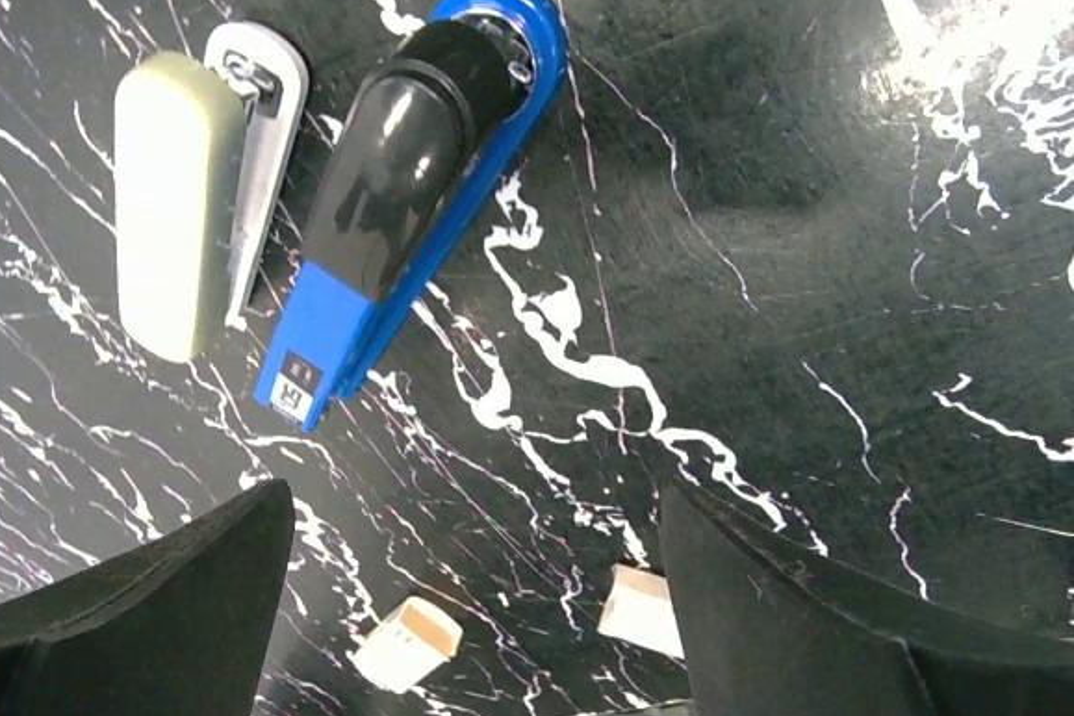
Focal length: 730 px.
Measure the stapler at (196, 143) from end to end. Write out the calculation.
Actual size ≈ 10.3 cm
Edge pixels: (139, 342), (232, 23)
Size in pixels = sqrt((232 - 139)^2 + (342 - 23)^2) = 332 px
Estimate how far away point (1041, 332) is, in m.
0.20
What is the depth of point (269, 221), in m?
0.24
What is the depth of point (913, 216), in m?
0.19
